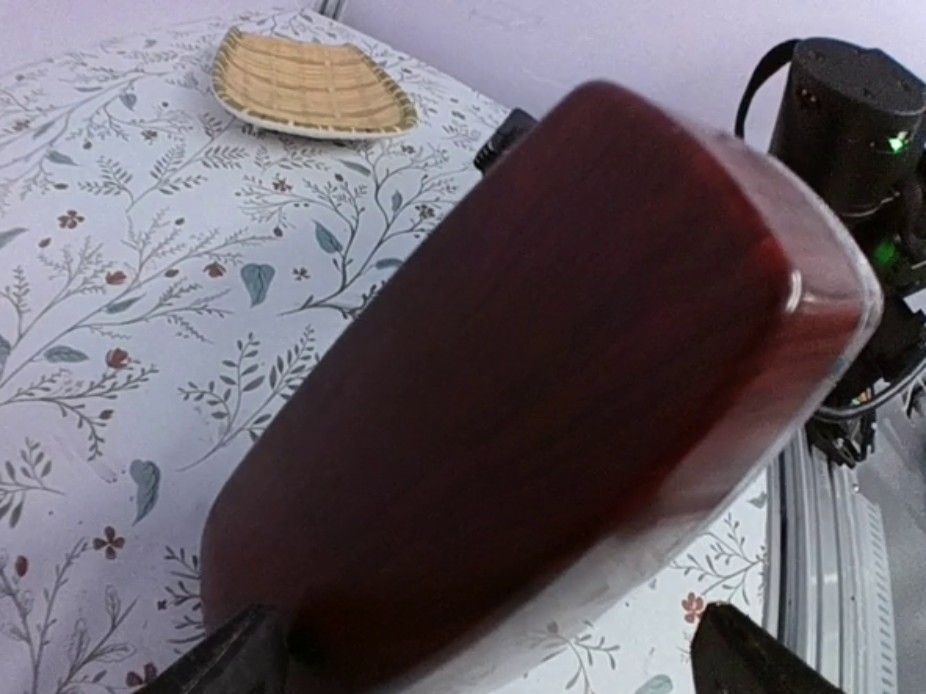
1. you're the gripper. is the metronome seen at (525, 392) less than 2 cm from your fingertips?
No
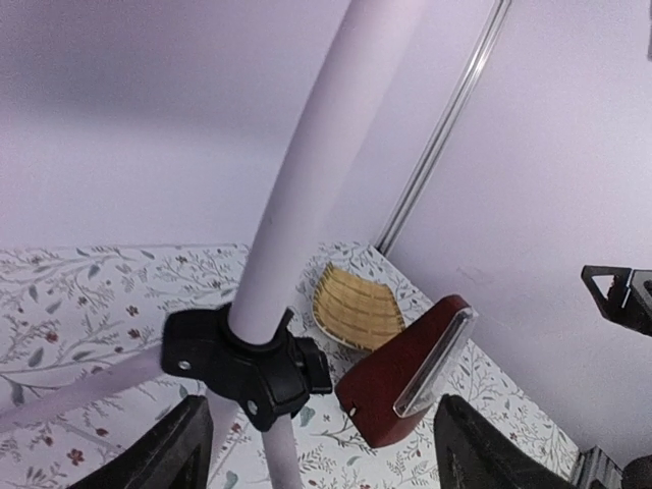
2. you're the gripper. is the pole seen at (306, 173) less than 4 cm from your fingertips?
No
